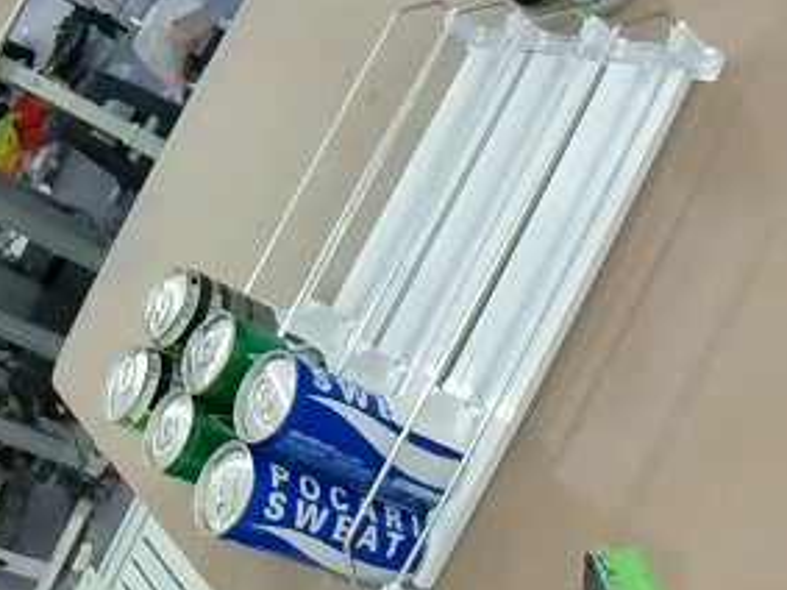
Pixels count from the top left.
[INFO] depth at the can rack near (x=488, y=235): 0.652 m
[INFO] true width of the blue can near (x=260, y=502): 0.049 m
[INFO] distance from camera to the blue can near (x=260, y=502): 0.511 m
